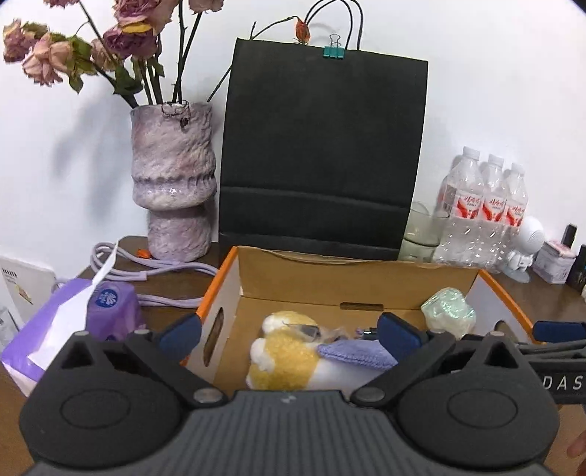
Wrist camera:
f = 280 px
Out of the surface at column 70, row 219 and the surface at column 430, row 250, the one further from the camera is the surface at column 70, row 219.
Looking through the camera, the surface at column 246, row 71 is about 0.297 m away.
Checking the surface at column 489, row 299 against the surface at column 153, row 264, the one with less depth is the surface at column 489, row 299.
